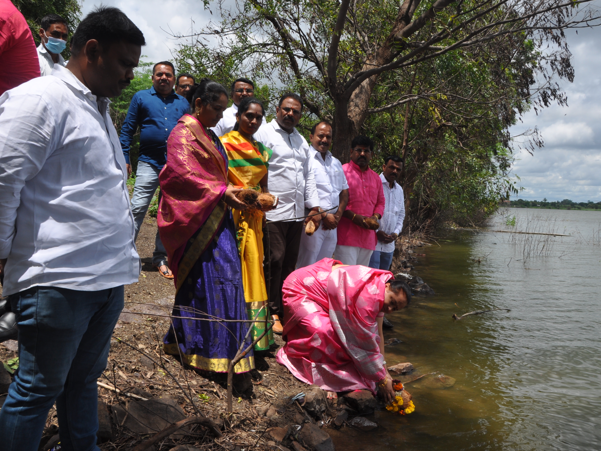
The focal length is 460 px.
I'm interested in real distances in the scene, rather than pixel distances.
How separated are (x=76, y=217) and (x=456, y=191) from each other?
10.3 metres

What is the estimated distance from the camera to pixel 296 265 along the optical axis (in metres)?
4.72

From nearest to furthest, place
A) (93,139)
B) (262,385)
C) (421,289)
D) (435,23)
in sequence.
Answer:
(93,139), (262,385), (435,23), (421,289)

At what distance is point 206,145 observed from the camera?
3.06m

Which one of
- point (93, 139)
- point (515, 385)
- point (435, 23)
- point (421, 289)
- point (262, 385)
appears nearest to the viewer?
point (93, 139)

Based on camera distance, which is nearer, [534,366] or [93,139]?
[93,139]

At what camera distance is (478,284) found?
31.3 feet

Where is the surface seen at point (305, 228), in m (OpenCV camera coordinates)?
(0.05, 0.03, 4.37)

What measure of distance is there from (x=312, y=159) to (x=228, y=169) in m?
1.40

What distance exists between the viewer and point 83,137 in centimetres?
155

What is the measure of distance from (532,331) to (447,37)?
4069mm

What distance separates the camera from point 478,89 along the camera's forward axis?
7509 mm

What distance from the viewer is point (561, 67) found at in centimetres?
1048

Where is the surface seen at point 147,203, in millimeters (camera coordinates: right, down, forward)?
(-1509, -218, 4561)

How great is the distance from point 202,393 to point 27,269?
1708 mm

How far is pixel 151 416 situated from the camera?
2.47 metres

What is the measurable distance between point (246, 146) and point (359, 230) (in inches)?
88.3

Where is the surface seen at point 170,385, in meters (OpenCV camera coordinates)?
(-0.81, 1.00, 2.87)

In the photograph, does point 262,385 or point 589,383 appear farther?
point 589,383

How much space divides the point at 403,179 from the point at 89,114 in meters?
9.83

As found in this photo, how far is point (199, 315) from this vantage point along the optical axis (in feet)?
9.96

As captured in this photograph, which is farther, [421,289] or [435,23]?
[421,289]

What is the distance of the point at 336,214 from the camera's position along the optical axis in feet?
16.7
